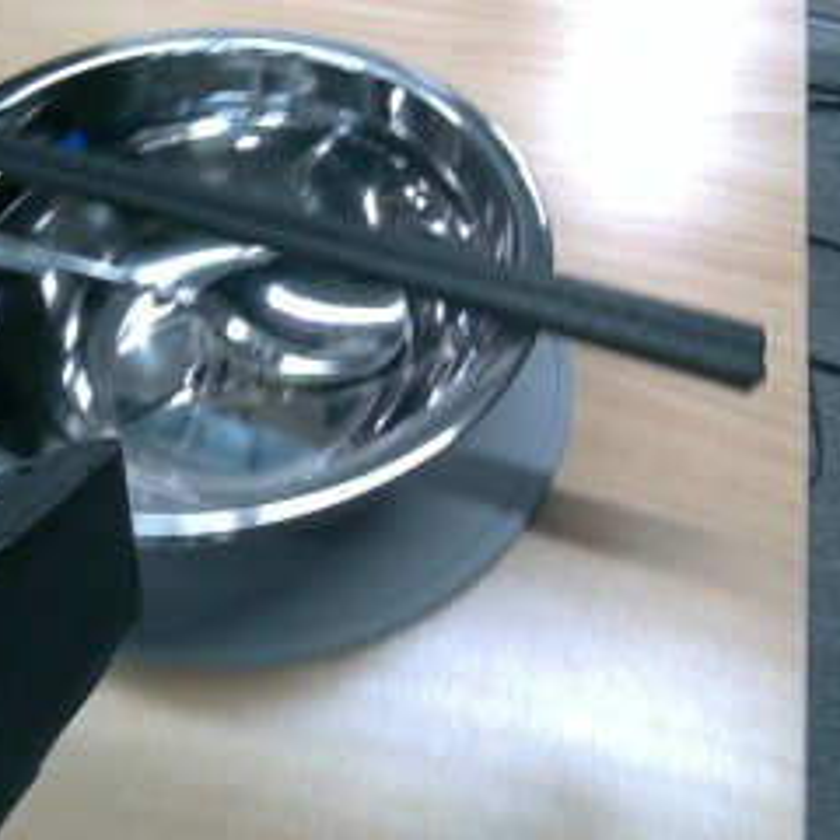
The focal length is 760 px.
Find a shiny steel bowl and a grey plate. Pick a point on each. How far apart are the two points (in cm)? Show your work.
Shiny steel bowl: pixel (12, 362), depth ≈ 16.5 cm
Grey plate: pixel (281, 596), depth ≈ 16.0 cm
Gap in the image plane ≈ 7.8 cm
Depth gap = 16.5 - 16.0 = 0.5 cm
Distance = √(gap in the image plane² + depth gap²) = √(7.8² + 0.5²) = 7.8 cm
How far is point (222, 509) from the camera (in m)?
0.121
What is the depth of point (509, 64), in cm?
27.5
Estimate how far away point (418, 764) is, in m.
0.147
